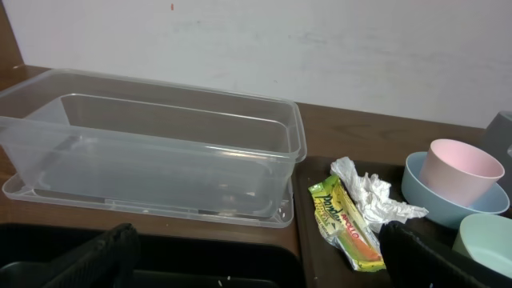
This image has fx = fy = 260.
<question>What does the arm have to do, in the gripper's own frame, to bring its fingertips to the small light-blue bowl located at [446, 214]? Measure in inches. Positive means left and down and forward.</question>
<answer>-9.0, 5.5, 6.8</answer>
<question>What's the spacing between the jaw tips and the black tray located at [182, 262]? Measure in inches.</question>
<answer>6.8</answer>
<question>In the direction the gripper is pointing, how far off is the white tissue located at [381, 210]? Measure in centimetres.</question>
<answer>17.7</answer>
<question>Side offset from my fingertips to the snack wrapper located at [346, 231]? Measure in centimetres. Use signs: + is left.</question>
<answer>-10.2</answer>
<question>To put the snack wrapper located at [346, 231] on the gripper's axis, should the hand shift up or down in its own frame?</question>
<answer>down</answer>
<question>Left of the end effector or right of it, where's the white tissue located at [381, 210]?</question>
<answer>right</answer>
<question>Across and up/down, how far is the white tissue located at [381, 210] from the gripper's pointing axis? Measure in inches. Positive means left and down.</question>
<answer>-5.9, 5.5</answer>
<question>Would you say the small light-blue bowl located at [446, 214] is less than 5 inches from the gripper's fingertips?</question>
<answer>No.</answer>
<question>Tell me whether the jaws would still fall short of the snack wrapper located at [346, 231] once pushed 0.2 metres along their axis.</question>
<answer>No.</answer>
